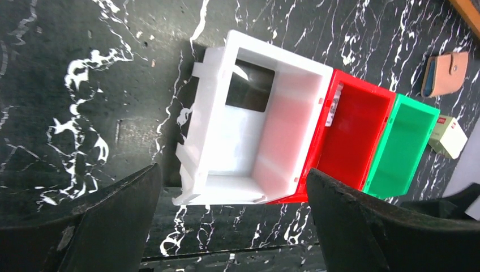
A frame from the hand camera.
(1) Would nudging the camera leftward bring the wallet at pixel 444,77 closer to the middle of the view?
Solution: no
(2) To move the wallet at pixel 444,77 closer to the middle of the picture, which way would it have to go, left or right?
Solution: left
